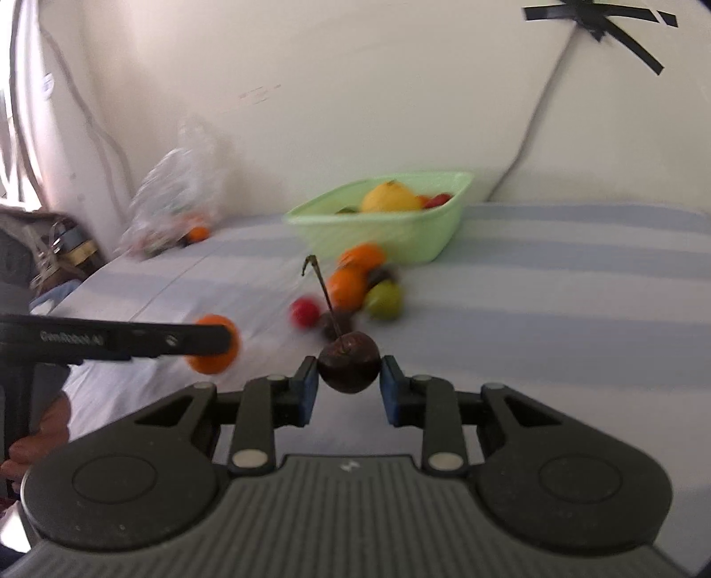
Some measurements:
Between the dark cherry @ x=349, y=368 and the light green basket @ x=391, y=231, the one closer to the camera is the dark cherry.
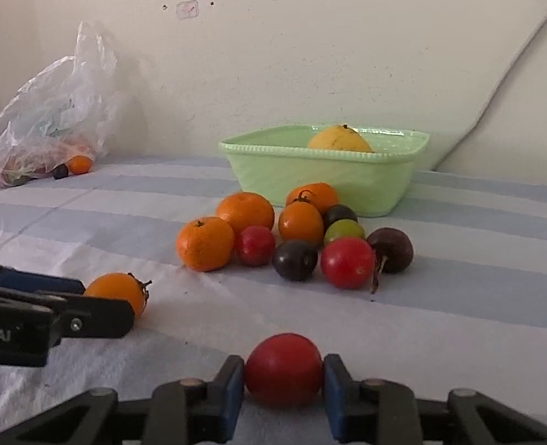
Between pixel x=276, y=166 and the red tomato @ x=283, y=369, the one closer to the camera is the red tomato @ x=283, y=369.
